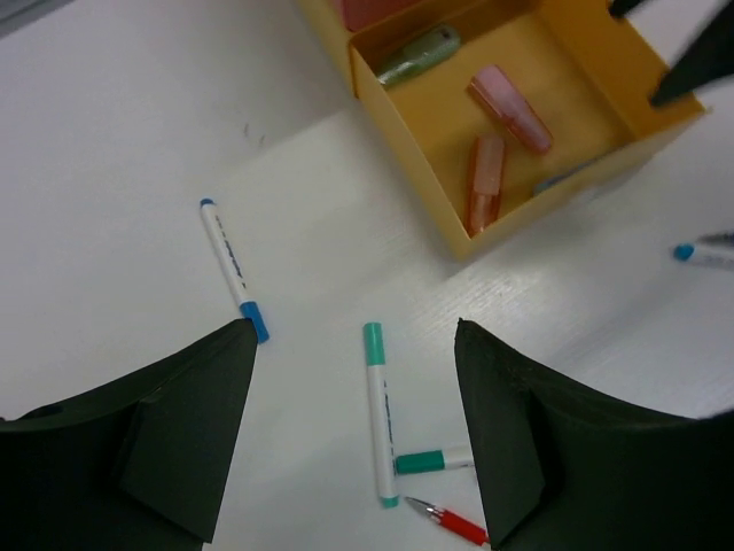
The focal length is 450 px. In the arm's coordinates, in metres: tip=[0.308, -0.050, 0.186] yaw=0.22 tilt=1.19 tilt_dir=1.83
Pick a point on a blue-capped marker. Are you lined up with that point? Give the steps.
Blue-capped marker: pixel (212, 223)
Where the gripper would land if it went straight down: (385, 379)
Gap right in the picture ≈ -0.130 m
Gap up in the picture ≈ 0.119 m
Picture right, in the arm's axes = (cos(yaw), sin(yaw)) = (cos(0.22), sin(0.22)) = (0.976, 0.218)
Picture up, in the arm's axes = (-sin(yaw), cos(yaw)) = (-0.218, 0.976)
Move = gap right · picture right + gap up · picture up = -0.130 · (0.976, 0.218) + 0.119 · (-0.218, 0.976) = (-0.153, 0.088) m
Target = tip + move = (0.308, -0.050) + (-0.153, 0.088) = (0.155, 0.038) m
Distance to move = √((-0.153)² + 0.088²) = 0.177 m
Lined up (within 0.02 m)? 0.177 ≥ 0.02, so no
